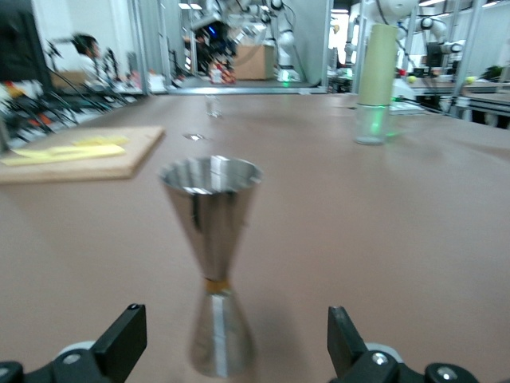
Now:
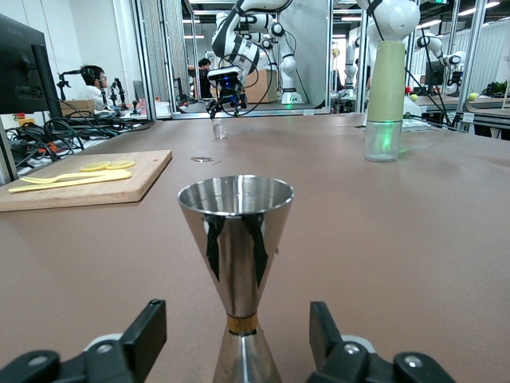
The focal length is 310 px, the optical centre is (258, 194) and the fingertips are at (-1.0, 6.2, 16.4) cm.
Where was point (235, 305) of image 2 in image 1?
[210, 270]
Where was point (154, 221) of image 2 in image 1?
[146, 196]
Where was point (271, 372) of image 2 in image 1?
[243, 327]
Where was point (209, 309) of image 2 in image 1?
[195, 277]
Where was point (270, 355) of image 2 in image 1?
[243, 315]
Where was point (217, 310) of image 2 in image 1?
[200, 277]
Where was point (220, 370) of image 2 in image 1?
[197, 325]
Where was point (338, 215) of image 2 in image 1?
[322, 195]
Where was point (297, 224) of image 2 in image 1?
[284, 203]
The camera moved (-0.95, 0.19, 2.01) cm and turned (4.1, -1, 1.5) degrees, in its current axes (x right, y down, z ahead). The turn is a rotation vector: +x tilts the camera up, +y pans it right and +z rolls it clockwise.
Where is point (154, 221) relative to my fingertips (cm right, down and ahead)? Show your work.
Match in image 1: (146, 196)
Lens distortion: small
With the camera's turn undone = (146, 196) rotated by (-4.1, 1, -1.5) degrees = (152, 221)
Shift in x = 152 - 154 = -2 px, too small to triangulate
Estimated depth ~ 38.8 cm
Right of the camera = (x - centre x) * depth / focal length = (154 - 258) * 38.8 / 310 = -13.0 cm
Down from the camera = (y - centre y) * depth / focal length = (221 - 194) * 38.8 / 310 = 3.4 cm
From the fingertips = (right, down, depth) - fingertips = (-13.0, 3.4, 38.8) - (-1.0, 6.2, 16.4) = (-12.0, -2.8, 22.4) cm
Would the fingertips close on that exact spot? no
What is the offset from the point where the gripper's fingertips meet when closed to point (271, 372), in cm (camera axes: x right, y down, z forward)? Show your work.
Match in image 1: (243, 327)
Lens distortion: small
With the camera's turn undone = (243, 327) rotated by (-4.1, 1, -1.5) degrees = (252, 354)
Shift in x = 252 - 271 = -19 px
Pixels from centre = 252 - 258 = -6 px
Depth = (focal length * move right - pixels from centre * move ahead) / shift = (310 * (-0.95) - (-6) * 2.01) / (-19) = (-294.5 - (-12.06)) / (-19) = -282.44 / (-19) = 14.9 cm
Right of the camera = (x - centre x) * depth / focal length = (271 - 258) * 14.9 / 310 = 0.6 cm
Down from the camera = (y - centre y) * depth / focal length = (372 - 194) * 14.9 / 310 = 8.6 cm
From the fingertips = (right, down, depth) - fingertips = (0.6, 8.6, 14.9) - (-1.0, 6.2, 16.4) = (1.6, 2.4, -1.5) cm
Would the fingertips close on that exact spot? no
